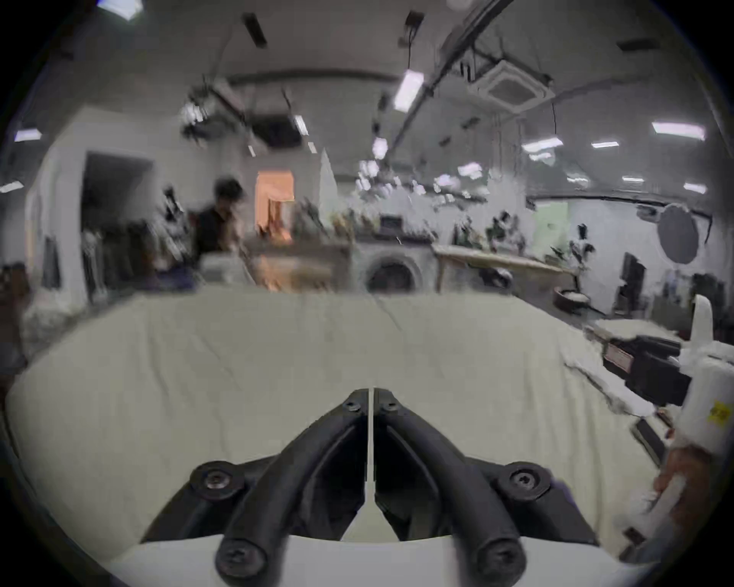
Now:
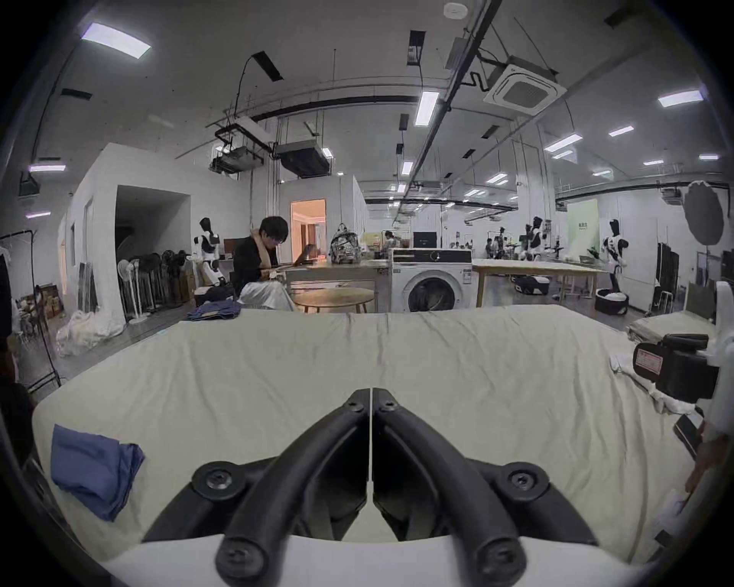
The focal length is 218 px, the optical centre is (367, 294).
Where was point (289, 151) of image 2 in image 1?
[263, 121]
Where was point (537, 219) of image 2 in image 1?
[504, 214]
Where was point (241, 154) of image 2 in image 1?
[213, 121]
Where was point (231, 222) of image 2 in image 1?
[197, 192]
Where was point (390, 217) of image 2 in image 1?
[358, 197]
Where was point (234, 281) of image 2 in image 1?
[196, 255]
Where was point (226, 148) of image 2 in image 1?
[199, 114]
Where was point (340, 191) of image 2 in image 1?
[309, 166]
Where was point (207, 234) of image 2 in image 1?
[170, 205]
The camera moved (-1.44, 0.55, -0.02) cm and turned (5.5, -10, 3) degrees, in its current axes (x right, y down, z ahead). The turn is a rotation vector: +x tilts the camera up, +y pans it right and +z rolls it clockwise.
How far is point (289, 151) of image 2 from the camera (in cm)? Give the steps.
In image 1: (263, 121)
Lens distortion: too large to triangulate
Depth ≈ 436.4 cm
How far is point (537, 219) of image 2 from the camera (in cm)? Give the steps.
In image 1: (504, 214)
Lens distortion: too large to triangulate
Depth ≈ 332.8 cm
